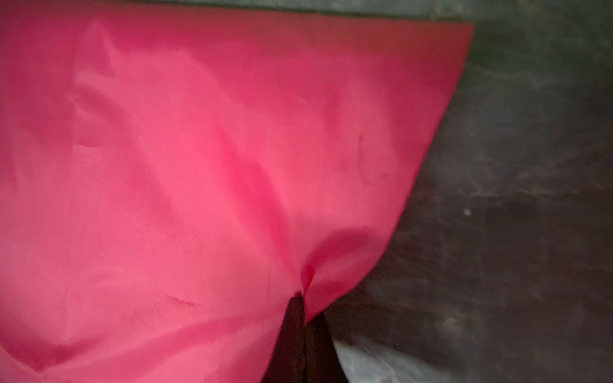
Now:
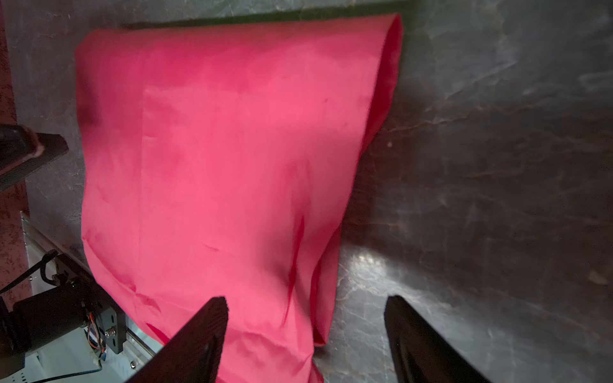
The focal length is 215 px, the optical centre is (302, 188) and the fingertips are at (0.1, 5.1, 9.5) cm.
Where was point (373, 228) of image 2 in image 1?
[434, 317]
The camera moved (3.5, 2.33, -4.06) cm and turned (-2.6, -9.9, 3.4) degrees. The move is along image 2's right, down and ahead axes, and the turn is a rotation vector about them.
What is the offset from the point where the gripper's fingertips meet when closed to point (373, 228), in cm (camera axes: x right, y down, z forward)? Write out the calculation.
Same point in image 1: (434, 317)
Lens distortion: small
With the camera's turn undone = (434, 317) rotated by (2.6, 9.9, -3.4) degrees = (496, 311)
Parallax in x = 496 - 373 = 123 px
Pixels from centre = 496 - 302 = 194 px
Depth = (focal length · move right - pixels from centre · move ahead) / parallax = (215 · 3.5 - 194 · (-4.06)) / 123 = (752.5 - (-787.64)) / 123 = 1540.14 / 123 = 12.5 cm
Right of the camera ≈ 4.1 cm
Down from the camera ≈ 2.1 cm
From the fingertips = (right, down, depth) - fingertips = (4.1, 2.1, 12.5) - (0.1, 5.1, 9.5) = (4.0, -3.0, 3.0) cm
If I closed now, would that point be between the fingertips? no
